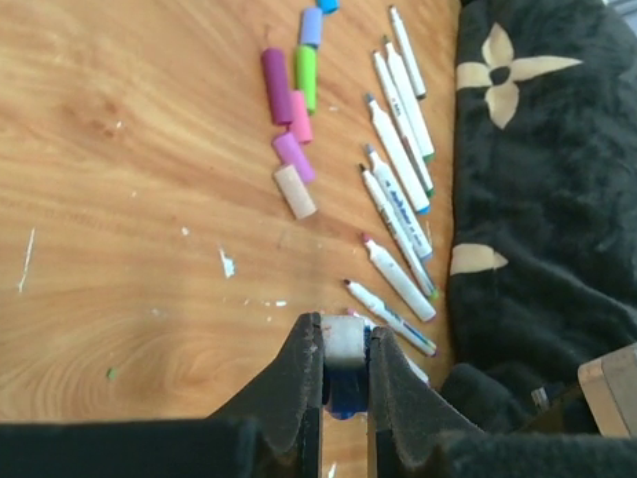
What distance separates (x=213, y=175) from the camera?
26.5 centimetres

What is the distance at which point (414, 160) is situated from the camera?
1.505 feet

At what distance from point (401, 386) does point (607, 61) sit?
57.1 cm

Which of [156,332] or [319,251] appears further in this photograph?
[319,251]

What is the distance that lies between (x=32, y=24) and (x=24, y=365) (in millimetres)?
121

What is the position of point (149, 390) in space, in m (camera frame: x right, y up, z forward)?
(-0.066, -0.059, 0.211)

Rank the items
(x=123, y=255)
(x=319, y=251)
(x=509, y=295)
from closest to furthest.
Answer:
(x=123, y=255)
(x=319, y=251)
(x=509, y=295)

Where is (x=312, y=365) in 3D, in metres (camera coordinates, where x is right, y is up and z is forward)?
(-0.001, -0.025, 0.107)

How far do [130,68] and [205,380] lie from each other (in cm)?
13.8

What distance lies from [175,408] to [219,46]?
0.182 meters

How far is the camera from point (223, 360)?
246mm

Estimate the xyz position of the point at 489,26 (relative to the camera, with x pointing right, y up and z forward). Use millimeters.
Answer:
(199, 246, 625)

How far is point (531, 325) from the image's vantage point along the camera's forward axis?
0.424 m

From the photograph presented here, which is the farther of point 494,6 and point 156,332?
point 494,6

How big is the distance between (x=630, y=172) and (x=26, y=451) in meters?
0.547

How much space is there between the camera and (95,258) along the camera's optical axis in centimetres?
20.5

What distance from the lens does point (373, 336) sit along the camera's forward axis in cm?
12.8

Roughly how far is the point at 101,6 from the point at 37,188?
0.285 feet

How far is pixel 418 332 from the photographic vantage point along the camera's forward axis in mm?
393

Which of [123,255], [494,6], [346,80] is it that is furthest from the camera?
[494,6]

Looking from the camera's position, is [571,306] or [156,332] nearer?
[156,332]

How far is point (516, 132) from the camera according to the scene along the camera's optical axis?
1.765 ft

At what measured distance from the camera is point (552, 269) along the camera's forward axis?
0.444 metres
